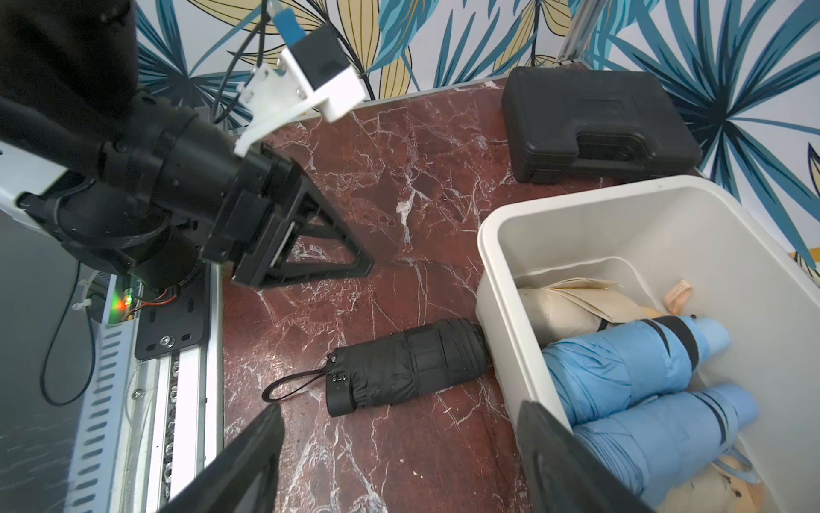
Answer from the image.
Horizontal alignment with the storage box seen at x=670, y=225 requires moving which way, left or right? Right.
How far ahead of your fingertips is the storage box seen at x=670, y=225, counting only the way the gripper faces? Approx. 0.19 metres.
